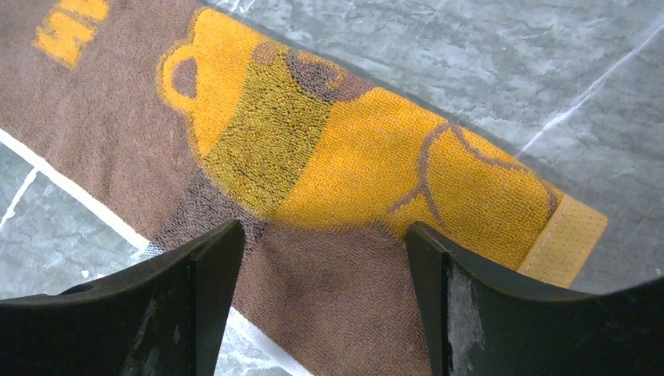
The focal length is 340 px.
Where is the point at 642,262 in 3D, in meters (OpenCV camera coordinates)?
(0.122, 0.030, 0.134)

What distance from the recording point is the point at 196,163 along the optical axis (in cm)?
17.6

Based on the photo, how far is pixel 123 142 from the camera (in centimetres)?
18.6

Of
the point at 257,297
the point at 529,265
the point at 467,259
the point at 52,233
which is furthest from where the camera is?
the point at 52,233

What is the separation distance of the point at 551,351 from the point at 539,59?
0.142 meters

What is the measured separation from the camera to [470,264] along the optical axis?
90 millimetres

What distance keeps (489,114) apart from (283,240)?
11.2 cm

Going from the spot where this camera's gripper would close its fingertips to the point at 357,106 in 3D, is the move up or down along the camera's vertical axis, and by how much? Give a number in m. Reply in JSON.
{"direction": "up", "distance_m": 0.057}

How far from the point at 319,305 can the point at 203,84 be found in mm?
128

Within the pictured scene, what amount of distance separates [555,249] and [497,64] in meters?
0.086

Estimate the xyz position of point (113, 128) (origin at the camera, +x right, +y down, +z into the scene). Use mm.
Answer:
(-125, -33, 188)

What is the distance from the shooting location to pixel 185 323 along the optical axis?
0.309ft

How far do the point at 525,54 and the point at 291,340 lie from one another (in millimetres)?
169

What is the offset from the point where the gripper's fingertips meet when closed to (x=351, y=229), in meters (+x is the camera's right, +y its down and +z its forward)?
(0.012, 0.001, 0.007)

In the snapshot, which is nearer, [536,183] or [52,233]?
[536,183]

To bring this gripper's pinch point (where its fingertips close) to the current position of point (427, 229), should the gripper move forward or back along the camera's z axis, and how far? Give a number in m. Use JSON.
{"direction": "back", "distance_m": 0.022}

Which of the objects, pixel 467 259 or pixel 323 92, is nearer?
pixel 467 259

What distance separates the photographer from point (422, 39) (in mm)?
165

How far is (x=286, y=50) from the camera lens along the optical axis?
0.176 metres

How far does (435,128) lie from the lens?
0.508ft

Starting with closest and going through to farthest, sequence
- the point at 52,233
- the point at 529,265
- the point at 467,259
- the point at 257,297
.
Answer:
the point at 467,259 < the point at 529,265 < the point at 257,297 < the point at 52,233

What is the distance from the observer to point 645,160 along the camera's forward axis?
139mm

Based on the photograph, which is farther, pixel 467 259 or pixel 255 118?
pixel 255 118

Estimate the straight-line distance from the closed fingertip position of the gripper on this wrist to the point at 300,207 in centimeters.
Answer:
1.9

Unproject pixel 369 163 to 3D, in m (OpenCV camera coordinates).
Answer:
(0.014, -0.011, 0.158)

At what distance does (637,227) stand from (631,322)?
131 millimetres

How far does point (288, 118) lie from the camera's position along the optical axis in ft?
0.553
